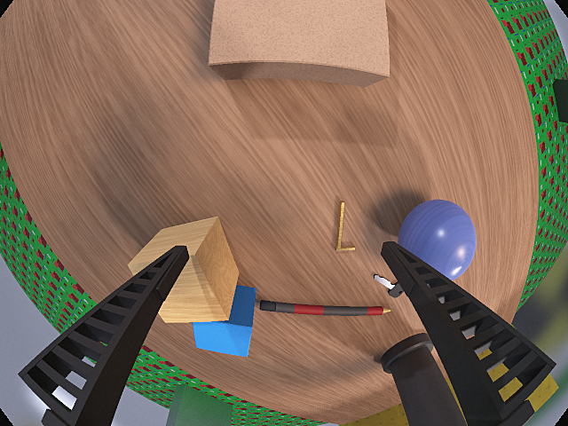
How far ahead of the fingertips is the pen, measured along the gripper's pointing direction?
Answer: about 5.3 centimeters
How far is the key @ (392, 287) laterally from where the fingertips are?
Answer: right by 11.1 centimeters
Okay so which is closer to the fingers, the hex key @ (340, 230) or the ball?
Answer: the hex key
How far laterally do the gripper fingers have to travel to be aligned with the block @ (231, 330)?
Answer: left by 4.1 centimeters
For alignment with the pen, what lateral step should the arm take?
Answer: right by 3.6 centimeters
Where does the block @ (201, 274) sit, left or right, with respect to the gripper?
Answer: left
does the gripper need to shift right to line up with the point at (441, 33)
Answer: yes
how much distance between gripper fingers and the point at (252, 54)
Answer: about 10.0 centimeters
